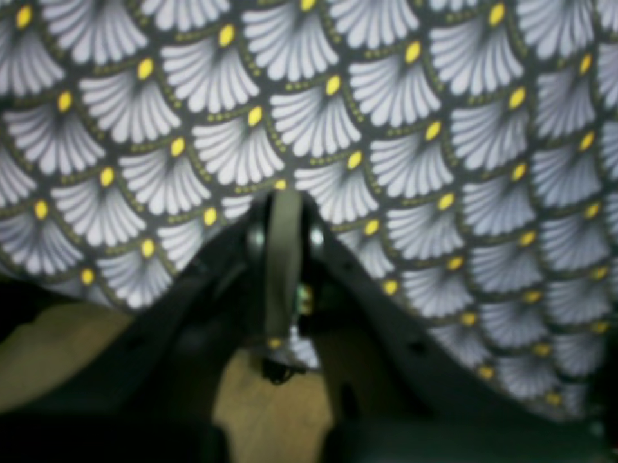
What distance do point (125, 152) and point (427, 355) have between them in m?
0.113

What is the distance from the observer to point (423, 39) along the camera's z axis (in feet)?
0.408

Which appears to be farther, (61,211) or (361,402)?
(61,211)

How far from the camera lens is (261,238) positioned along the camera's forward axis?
0.327ft

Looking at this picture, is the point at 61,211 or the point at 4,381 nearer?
the point at 61,211

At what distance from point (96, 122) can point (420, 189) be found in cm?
11.9

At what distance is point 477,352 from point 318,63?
0.143 meters

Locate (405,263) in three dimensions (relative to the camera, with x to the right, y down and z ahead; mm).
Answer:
(39, 14, 149)

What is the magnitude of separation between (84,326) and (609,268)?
1224 millimetres

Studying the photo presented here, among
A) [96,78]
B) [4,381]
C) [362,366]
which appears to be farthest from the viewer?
[4,381]

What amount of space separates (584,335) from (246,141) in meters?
0.175

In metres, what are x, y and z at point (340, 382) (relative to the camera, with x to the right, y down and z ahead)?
(0.007, 0.037, 0.085)

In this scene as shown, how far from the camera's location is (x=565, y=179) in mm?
146

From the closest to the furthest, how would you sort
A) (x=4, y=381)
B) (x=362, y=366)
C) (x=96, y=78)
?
(x=362, y=366) < (x=96, y=78) < (x=4, y=381)

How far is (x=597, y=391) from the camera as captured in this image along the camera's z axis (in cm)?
18.1

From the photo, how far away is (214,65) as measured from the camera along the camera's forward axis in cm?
11.5

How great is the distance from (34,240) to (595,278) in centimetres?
23.0

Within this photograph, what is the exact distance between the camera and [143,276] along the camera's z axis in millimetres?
131

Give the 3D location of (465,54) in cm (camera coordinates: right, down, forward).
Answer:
(5.4, -6.2, 12.7)

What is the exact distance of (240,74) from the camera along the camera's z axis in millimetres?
118

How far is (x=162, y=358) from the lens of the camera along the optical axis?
5.8 centimetres

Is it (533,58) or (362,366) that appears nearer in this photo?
(362,366)

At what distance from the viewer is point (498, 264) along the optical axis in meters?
0.154
